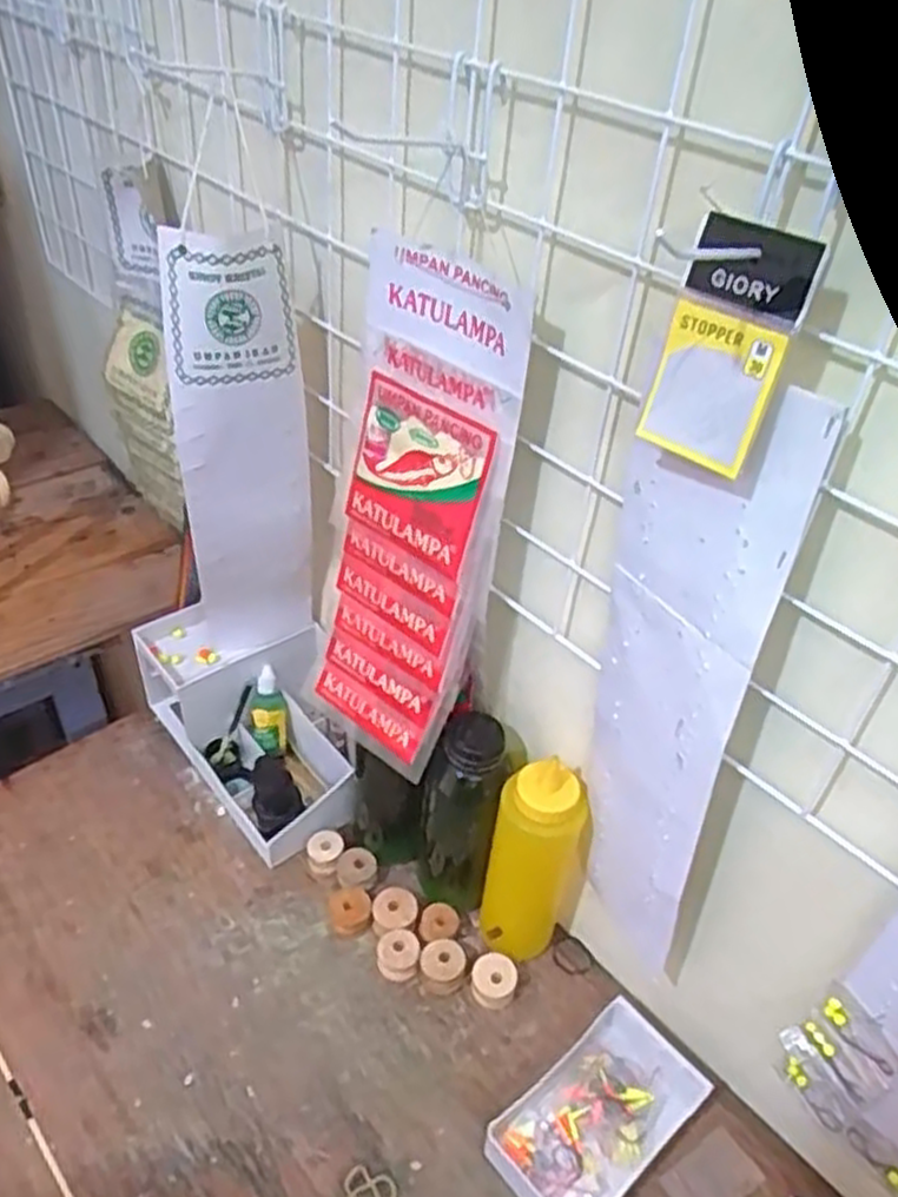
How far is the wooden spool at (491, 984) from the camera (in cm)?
66.6
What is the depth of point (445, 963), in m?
0.658
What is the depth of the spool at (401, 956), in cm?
67.7
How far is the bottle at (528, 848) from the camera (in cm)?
65.1
